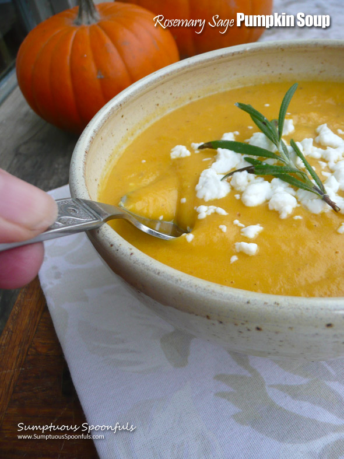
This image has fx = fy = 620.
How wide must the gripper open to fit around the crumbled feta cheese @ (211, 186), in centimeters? That'd be about 1.4cm.
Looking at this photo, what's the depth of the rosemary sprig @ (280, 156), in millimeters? Depth: 259mm.
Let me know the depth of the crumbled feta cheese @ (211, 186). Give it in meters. The crumbled feta cheese @ (211, 186) sits about 0.256m away.
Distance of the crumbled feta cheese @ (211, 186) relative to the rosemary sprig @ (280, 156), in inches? ~1.2in
